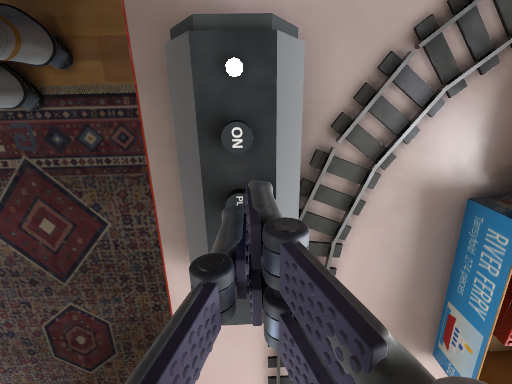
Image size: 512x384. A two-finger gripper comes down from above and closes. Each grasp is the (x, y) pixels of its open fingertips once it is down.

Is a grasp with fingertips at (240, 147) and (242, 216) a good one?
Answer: No

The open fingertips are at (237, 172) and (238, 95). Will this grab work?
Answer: Yes

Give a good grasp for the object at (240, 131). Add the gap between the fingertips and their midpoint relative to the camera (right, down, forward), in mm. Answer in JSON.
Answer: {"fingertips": [[203, 131], [272, 141]], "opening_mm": 38, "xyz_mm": [-10, -31, 152]}

